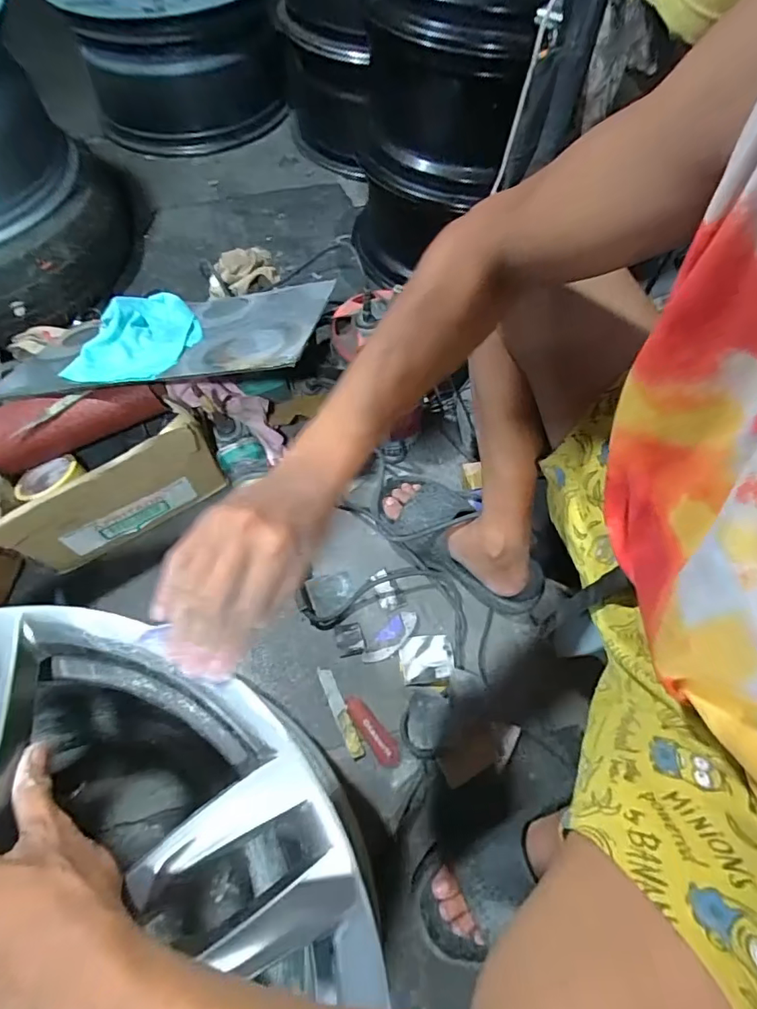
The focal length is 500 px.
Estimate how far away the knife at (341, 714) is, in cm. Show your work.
Edge pixels: (320, 668), (360, 759)
Real span parallel to the image plane ≈ 12.9 cm
Apparent span = √((360 - 320)² + (759 - 668)²) = 99 px
Distance = focal length · real span / apparent span = 500 · 12.9 / 99 = 65.2 cm
